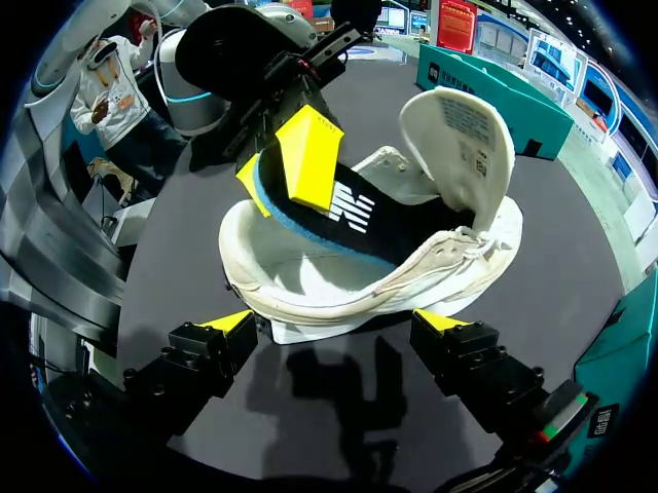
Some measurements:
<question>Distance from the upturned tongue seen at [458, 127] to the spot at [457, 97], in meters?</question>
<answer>0.020 m</answer>
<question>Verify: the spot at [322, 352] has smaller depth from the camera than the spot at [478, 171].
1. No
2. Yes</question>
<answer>1</answer>
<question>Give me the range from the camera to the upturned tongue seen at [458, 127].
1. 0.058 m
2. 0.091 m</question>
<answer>2</answer>
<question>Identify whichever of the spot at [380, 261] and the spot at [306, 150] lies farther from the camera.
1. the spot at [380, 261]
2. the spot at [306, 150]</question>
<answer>1</answer>
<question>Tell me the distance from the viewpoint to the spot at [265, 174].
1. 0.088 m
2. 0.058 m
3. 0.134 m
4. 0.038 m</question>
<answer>1</answer>
